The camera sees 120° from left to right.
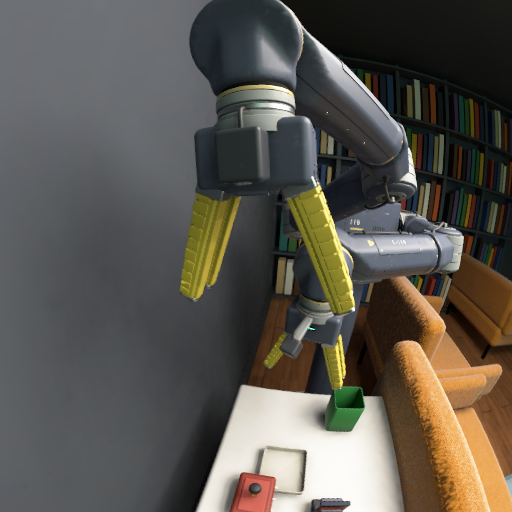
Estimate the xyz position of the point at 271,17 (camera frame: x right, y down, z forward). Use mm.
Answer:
(11, -168, 114)

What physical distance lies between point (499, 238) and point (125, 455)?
4.154m

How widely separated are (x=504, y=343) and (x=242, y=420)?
2.640 m

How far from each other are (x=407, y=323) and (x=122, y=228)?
122.4cm

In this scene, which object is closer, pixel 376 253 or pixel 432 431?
pixel 376 253

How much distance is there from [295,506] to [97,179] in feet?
2.608

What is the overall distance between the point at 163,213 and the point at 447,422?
85.1 centimetres

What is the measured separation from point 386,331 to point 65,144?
5.141ft

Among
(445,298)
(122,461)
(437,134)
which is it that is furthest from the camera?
(445,298)

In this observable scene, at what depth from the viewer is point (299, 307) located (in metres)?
0.383

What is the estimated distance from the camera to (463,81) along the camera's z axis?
164.8cm

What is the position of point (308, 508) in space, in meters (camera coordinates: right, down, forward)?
(0.128, 0.617, 0.360)

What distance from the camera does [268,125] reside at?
148 millimetres

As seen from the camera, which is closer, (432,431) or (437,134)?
(432,431)

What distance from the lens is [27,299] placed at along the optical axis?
18.8 cm

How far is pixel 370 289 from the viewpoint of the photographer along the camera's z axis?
2.636m

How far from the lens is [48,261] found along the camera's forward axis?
8.66 inches

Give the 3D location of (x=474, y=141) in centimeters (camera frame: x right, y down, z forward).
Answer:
(258.7, -135.6, 185.0)

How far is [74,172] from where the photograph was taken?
0.794 ft

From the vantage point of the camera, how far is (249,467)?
1.595 ft

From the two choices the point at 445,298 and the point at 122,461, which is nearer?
the point at 122,461

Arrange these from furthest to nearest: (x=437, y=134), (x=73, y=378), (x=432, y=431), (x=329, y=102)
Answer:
(x=437, y=134) → (x=432, y=431) → (x=73, y=378) → (x=329, y=102)

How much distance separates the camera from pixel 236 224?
110.6 centimetres
